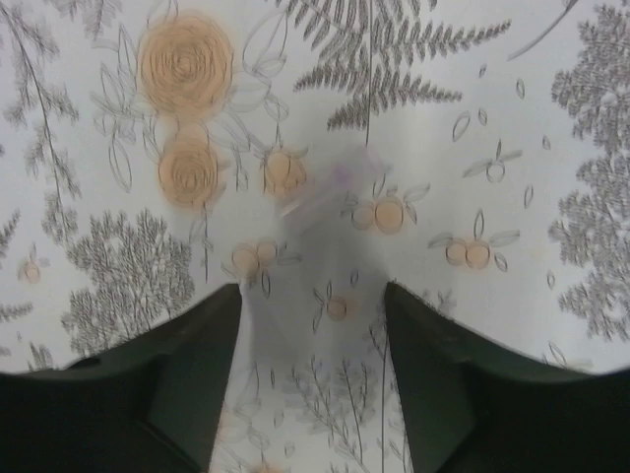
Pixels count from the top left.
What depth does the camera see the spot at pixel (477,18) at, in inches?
5.3in.
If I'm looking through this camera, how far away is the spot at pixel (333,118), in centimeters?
14.6cm.
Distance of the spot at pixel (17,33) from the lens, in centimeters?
15.9cm.
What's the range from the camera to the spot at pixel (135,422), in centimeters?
6.2cm.
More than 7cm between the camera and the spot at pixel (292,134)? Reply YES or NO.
YES.
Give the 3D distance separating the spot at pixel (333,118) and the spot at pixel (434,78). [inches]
1.5in.
